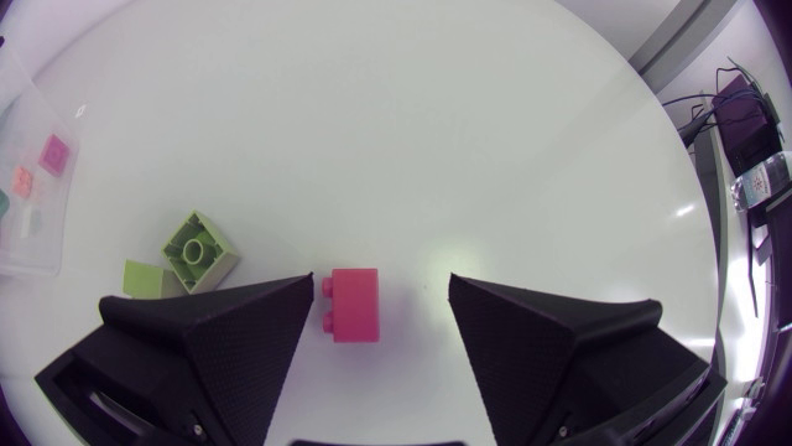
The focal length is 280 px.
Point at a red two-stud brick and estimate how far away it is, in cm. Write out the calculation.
Pixel: (355, 305)
Endpoints: (330, 306), (378, 305)
Size in the image = √((378 − 330)² + (306 − 305)²) = 48 px
True size ≈ 2.0 cm
Distance from the camera = focal length × true size ÷ size in the image = 280 × 2.0 ÷ 48 = 11.7 cm
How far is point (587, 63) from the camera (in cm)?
23.1
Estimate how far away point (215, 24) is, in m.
0.199
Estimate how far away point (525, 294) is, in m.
0.071
